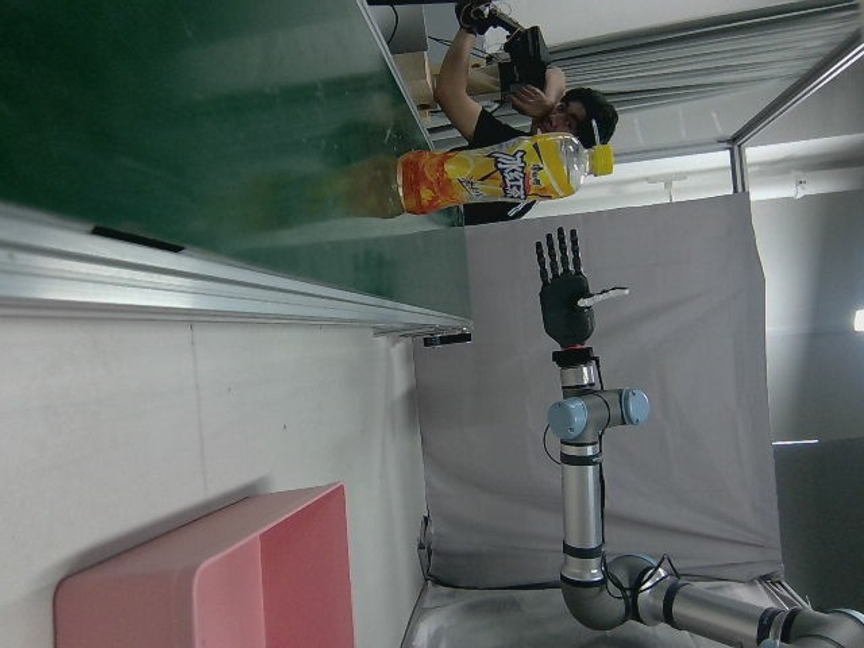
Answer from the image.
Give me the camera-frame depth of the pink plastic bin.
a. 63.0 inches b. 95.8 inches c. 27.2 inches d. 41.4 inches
c
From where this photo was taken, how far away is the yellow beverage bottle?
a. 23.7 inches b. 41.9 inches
a
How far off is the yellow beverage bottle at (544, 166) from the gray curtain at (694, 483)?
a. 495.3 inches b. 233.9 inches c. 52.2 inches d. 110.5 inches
c
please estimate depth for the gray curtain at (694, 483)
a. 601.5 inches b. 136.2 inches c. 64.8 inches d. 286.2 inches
c
